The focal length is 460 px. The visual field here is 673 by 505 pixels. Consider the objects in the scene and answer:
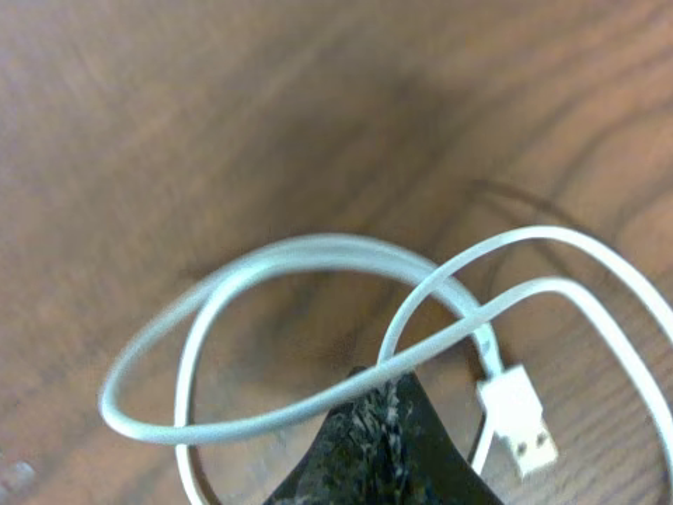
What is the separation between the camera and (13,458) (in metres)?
0.147

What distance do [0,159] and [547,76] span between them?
7.23 inches

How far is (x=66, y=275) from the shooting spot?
15.3 cm

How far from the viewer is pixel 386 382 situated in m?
0.087

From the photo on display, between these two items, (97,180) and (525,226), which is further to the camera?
(97,180)

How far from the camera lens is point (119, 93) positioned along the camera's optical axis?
0.521 ft

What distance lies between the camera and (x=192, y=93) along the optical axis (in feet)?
0.509

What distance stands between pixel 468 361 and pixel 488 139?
0.068 m

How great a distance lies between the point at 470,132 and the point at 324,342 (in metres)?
0.079

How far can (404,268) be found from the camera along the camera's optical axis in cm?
13.7

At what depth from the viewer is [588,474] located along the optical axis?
123mm

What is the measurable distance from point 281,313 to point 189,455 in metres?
0.050

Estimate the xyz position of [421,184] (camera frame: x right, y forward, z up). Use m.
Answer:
(0.027, 0.140, 0.021)

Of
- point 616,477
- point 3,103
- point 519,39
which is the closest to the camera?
point 616,477

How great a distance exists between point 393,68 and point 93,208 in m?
0.108

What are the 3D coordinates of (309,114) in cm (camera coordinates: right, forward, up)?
(-0.9, 14.8, 4.5)

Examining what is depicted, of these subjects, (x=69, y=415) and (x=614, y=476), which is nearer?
(x=614, y=476)

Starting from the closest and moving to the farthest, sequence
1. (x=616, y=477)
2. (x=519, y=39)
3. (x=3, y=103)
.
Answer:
(x=616, y=477)
(x=519, y=39)
(x=3, y=103)

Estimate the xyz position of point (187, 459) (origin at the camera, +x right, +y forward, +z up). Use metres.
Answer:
(-0.044, 0.139, -0.062)

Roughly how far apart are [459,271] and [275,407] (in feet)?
0.224

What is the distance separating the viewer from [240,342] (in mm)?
142

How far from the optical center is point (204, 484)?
5.41 inches

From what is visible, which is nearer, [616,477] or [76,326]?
[616,477]
